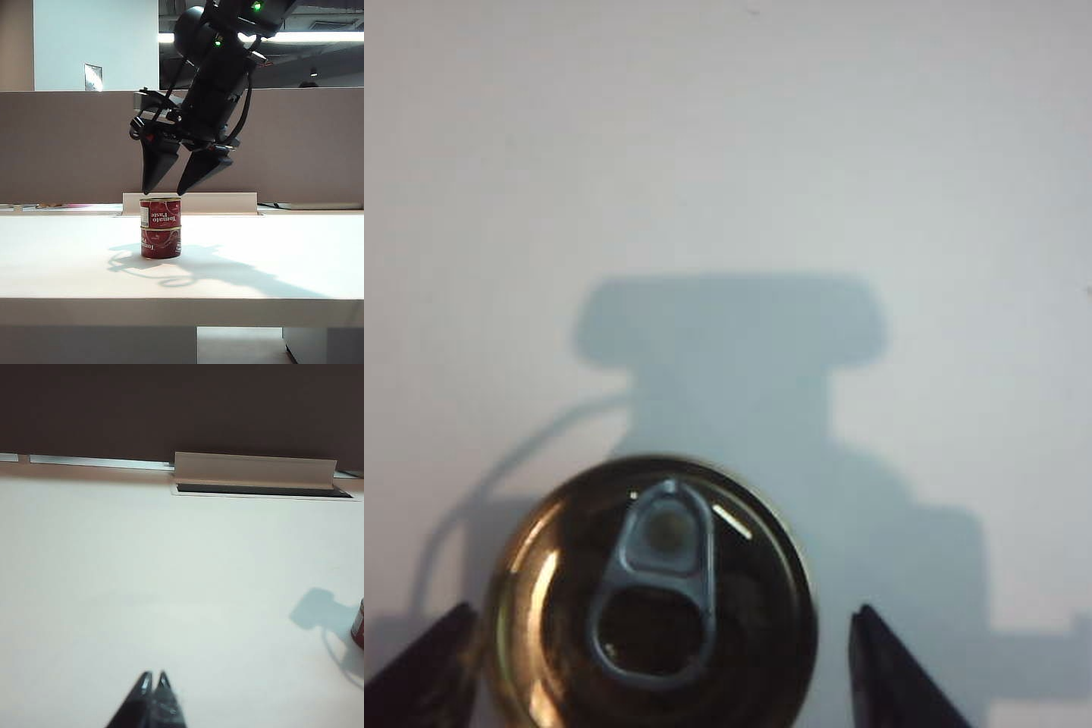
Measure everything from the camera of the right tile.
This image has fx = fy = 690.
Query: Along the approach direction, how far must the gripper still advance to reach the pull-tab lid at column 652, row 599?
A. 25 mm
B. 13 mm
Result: B
